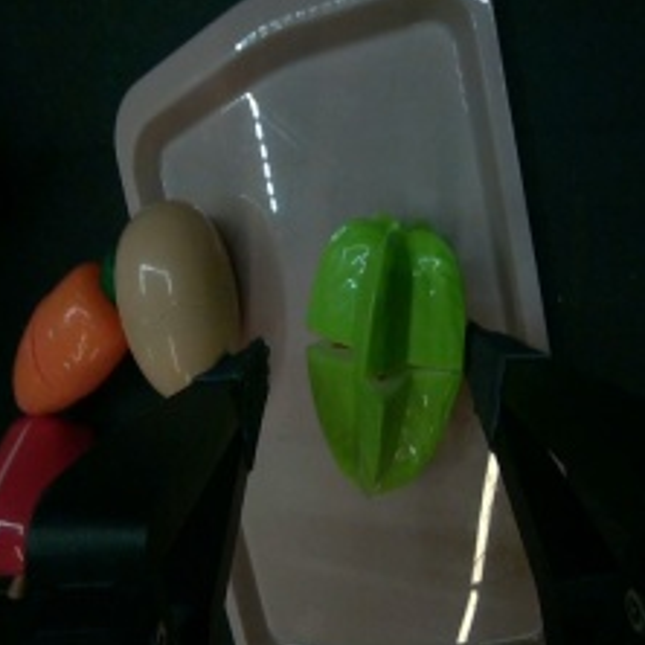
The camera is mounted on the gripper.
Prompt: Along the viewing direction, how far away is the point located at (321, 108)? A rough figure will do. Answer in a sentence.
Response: It's 6 in away.

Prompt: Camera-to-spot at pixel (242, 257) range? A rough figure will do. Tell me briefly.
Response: 7 in.

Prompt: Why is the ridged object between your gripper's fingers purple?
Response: It isn't purple; the ridged object between the fingers is bright green.

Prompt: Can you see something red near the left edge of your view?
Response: Yes, there is a red object at the left edge.

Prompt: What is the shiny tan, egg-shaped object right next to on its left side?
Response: The orange toy carrot

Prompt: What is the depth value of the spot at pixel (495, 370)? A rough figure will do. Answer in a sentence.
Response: The camera is 5 in from the spot at pixel (495, 370).

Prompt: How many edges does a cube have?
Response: 12 edges

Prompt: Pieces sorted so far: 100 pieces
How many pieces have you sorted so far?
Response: You have sorted 100 pieces so far.

